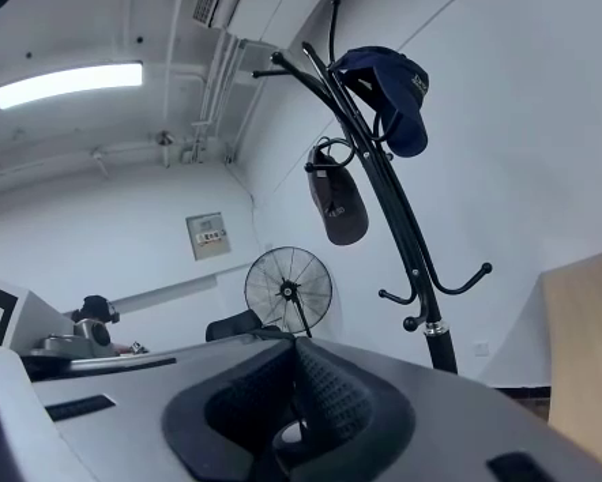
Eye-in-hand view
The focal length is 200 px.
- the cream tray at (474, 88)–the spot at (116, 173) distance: No cream tray in this image
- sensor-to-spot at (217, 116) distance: 2.06 meters
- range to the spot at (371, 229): 1.44 meters
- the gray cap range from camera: 0.63 meters
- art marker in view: No
